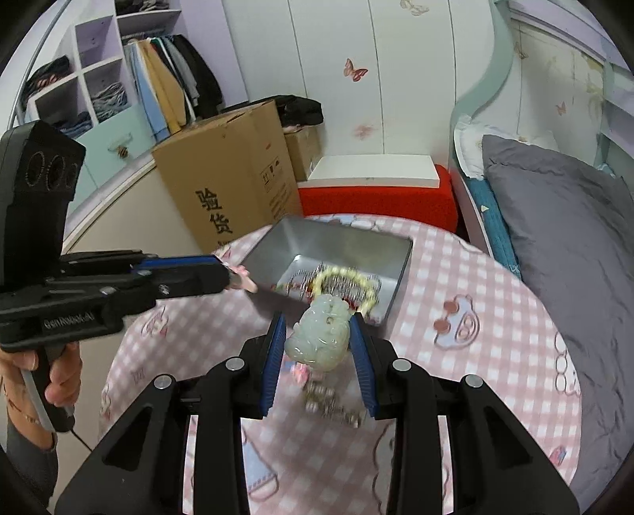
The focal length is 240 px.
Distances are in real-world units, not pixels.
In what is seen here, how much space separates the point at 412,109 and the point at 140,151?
51.52 inches

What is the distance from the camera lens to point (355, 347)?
0.345 feet

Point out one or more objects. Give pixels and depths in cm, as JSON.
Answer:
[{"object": "tin", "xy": [329, 241], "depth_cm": 26.2}, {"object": "pale green jade pendant", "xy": [320, 336], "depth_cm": 11.5}]

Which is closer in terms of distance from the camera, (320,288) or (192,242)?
(320,288)

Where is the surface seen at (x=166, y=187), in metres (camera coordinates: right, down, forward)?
(-0.636, -0.302, 0.873)

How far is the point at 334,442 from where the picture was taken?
0.154m

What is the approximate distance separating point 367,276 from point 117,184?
40.76 inches

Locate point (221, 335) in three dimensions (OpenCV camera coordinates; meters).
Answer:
(-0.104, 0.084, 0.247)

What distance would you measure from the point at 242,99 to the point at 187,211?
0.728 meters

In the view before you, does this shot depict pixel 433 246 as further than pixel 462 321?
Yes

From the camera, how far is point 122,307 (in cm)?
7.7

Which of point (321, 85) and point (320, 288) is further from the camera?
point (321, 85)

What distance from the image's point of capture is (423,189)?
0.996m

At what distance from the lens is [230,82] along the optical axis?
103.8 centimetres

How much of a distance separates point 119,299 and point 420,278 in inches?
10.36

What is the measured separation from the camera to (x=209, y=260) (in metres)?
0.134

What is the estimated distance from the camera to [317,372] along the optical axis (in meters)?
0.202

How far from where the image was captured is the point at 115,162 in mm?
684
